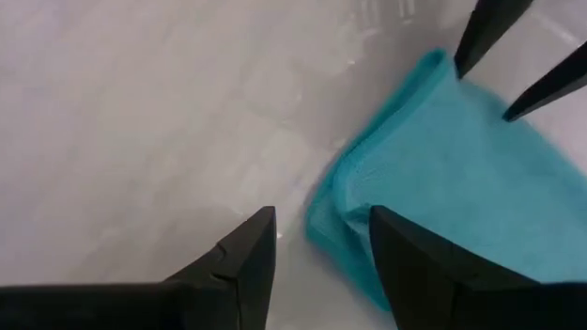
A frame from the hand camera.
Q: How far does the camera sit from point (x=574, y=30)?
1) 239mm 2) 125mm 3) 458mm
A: 1
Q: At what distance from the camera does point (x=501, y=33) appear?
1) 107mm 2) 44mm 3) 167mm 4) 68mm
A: 3
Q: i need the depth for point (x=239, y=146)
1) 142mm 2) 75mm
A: 1
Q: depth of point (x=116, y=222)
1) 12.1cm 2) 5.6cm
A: 1
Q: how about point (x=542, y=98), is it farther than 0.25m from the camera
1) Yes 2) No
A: 2
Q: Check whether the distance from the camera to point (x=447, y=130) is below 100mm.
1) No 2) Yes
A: 1
